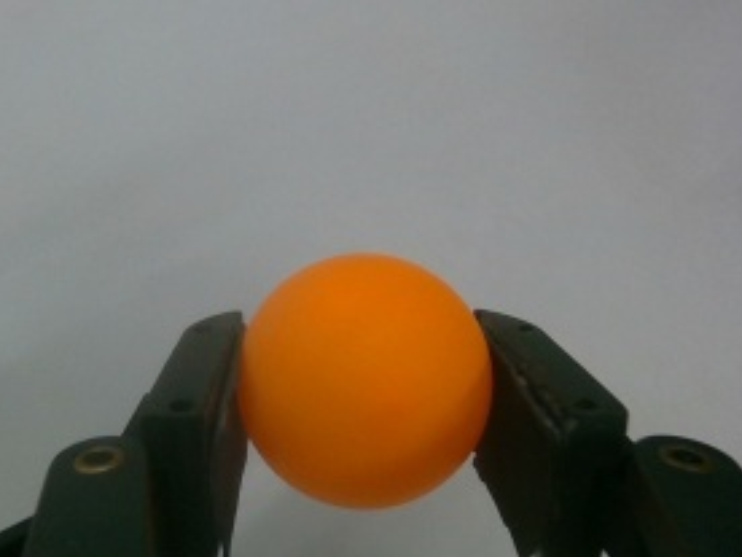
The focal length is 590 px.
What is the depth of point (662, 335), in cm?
21.9
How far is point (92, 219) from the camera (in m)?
0.20
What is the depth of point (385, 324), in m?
0.07
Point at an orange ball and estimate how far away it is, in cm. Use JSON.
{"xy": [366, 359], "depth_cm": 6.8}
